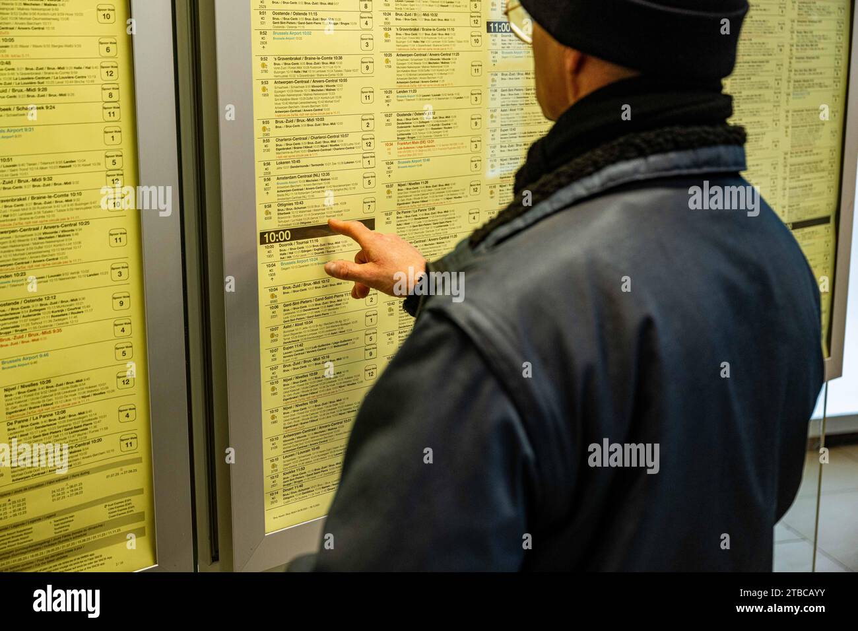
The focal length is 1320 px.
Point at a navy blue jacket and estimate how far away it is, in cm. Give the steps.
Pixel: (593, 377)
Edge pixels: (318, 569), (789, 233)
Size in the image = sqrt((789 - 318)^2 + (569 - 233)^2) = 579 px
Real size: about 57.0 cm
Distance from the camera = focal length * real size / size in the image = 1320 * 57.0 / 579 = 129.9 cm
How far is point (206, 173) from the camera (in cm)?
183.2
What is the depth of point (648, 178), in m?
1.341
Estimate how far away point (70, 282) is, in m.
1.721
